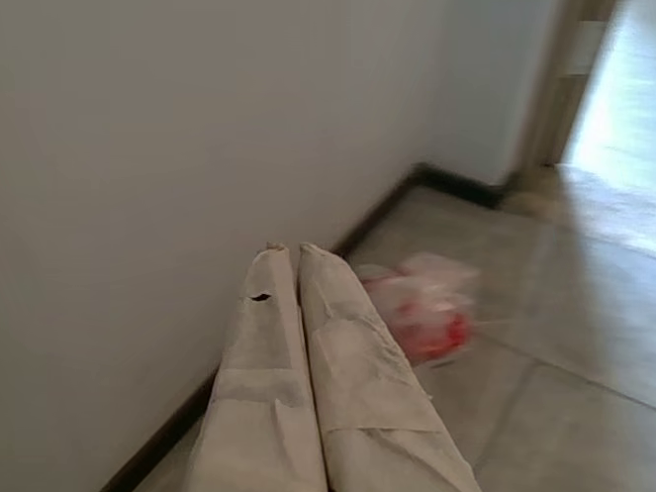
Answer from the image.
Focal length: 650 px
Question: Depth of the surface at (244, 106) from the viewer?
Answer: 30.7in

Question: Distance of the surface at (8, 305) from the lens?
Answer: 21.9in

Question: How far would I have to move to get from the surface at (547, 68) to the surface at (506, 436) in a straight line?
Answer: 30.1in

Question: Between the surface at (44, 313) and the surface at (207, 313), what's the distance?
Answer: 11.3in

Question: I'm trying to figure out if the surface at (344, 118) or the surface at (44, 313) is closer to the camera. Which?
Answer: the surface at (44, 313)

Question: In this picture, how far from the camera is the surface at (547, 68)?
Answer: 53.3in

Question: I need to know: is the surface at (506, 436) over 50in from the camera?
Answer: no

